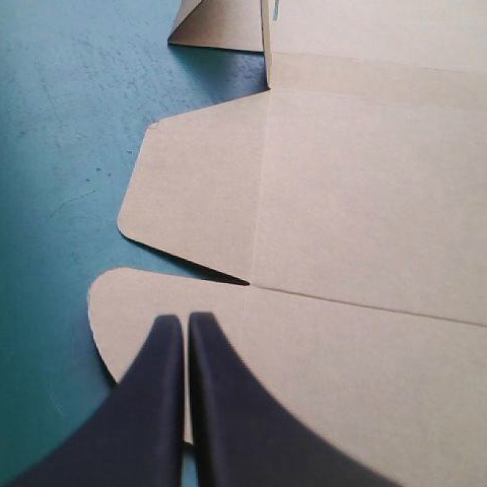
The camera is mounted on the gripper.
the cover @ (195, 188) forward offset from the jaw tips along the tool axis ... 26 centimetres
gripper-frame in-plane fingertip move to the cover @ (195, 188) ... right 1 centimetre, then down 4 centimetres
